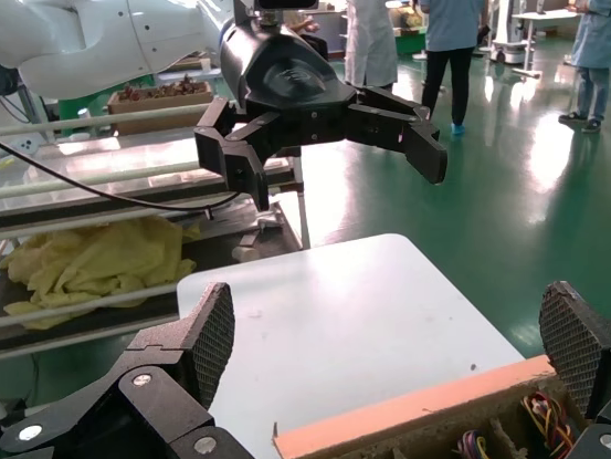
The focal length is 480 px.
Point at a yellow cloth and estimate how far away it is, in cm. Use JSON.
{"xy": [93, 259], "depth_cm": 152.0}
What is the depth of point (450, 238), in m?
2.618
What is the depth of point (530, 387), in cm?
45.9
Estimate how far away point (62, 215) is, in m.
1.338
